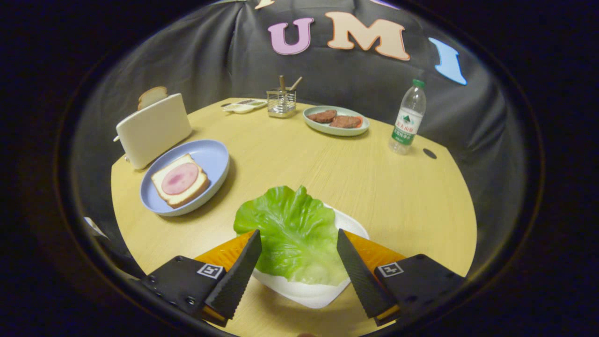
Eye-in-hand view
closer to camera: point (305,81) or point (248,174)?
Of point (305,81) and point (248,174), the camera is closer to point (248,174).
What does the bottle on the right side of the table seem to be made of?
It seems to be made of clear plastic.
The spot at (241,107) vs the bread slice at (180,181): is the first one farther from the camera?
yes
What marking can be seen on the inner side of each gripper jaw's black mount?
Each one has a small black-and-white square marker on it.
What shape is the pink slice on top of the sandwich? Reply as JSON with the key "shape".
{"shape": "round"}
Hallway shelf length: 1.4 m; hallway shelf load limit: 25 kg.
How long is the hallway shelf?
The hallway shelf is 1.4 m long.
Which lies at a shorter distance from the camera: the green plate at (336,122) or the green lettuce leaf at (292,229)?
Depth-wise, of the green plate at (336,122) and the green lettuce leaf at (292,229), the nearer is the green lettuce leaf.
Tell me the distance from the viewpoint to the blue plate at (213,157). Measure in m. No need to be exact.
The distance between the lens and the blue plate at (213,157) is 0.29 meters.
